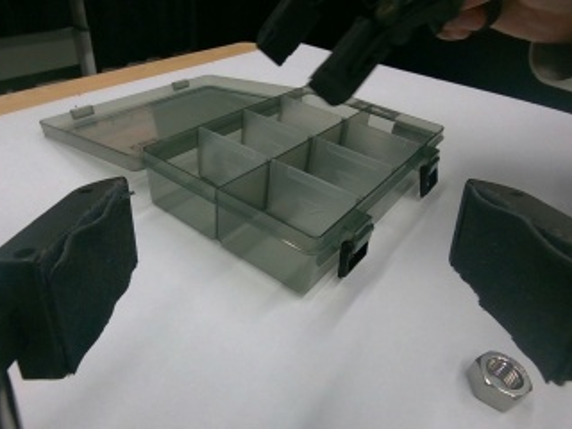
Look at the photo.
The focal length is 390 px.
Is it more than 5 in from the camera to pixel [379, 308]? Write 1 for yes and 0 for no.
1
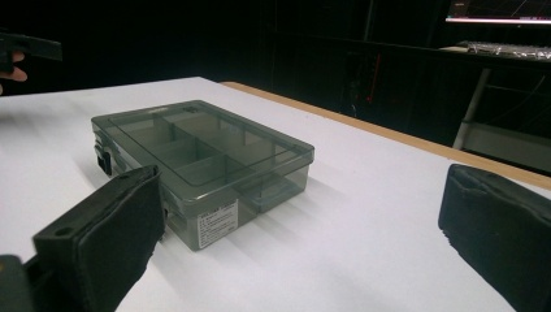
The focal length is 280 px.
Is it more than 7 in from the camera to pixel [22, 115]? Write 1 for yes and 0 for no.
1
